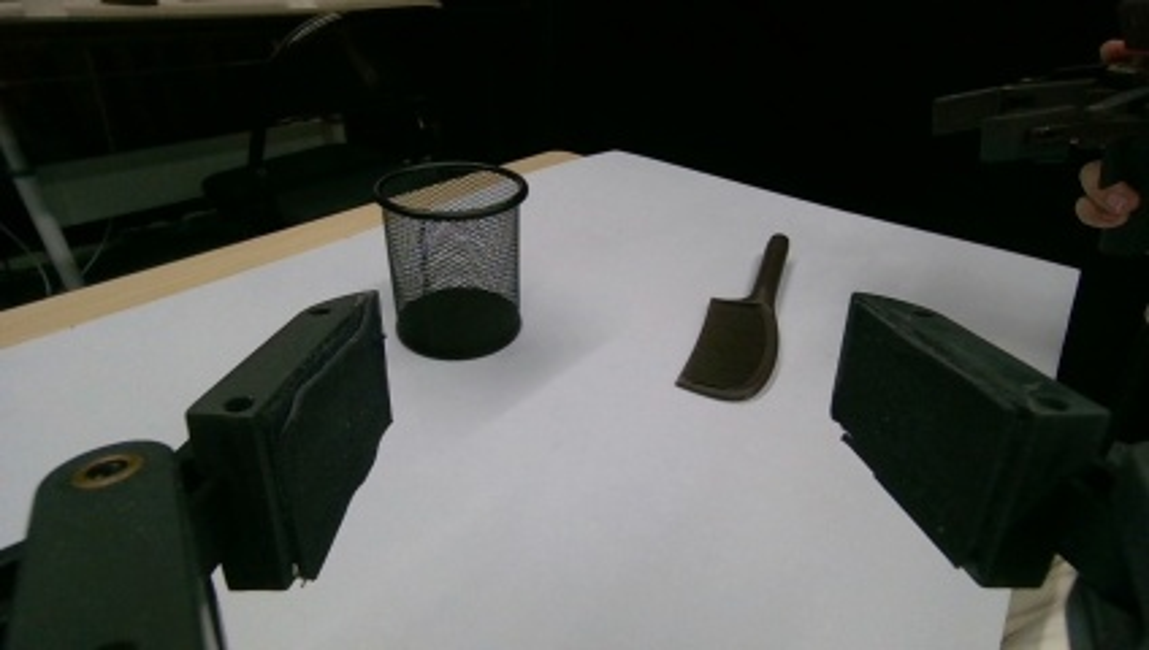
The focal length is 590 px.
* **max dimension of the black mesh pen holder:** 12.7 cm
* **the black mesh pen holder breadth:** 7.6 cm
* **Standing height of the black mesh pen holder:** 10.0 cm
